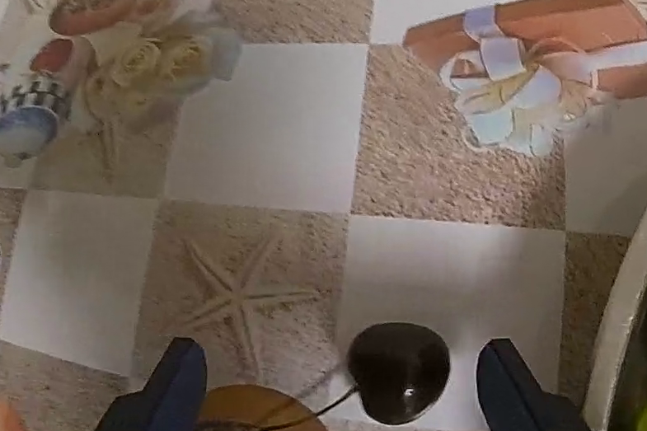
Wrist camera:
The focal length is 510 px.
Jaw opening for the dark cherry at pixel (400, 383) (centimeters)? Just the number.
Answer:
2.7
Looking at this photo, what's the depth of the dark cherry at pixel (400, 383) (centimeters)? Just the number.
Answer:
12.3
